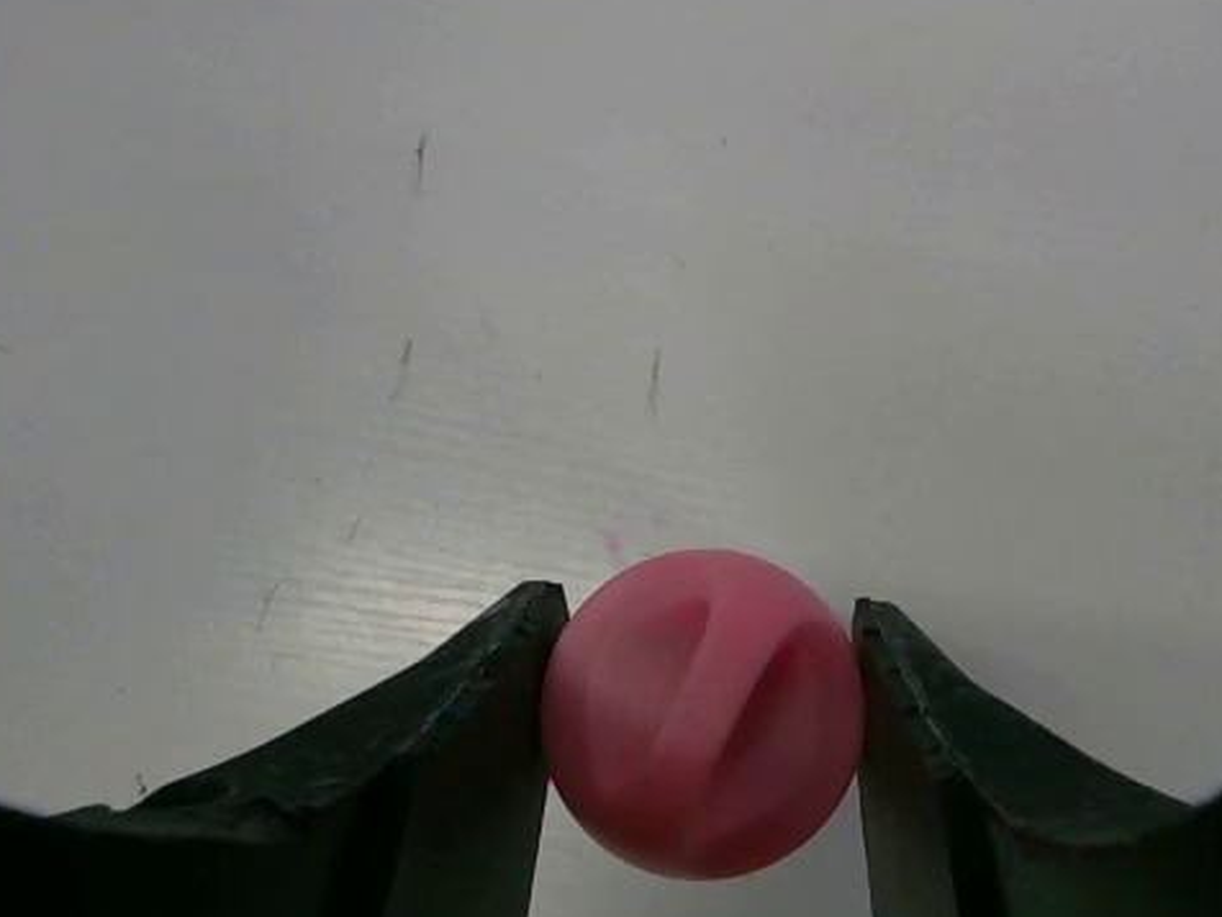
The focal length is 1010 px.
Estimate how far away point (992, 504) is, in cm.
25.7
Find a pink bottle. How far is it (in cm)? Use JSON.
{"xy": [704, 720], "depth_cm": 11.5}
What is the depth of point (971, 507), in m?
0.257
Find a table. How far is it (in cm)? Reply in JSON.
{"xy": [956, 191], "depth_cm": 27.1}
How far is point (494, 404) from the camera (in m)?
0.255
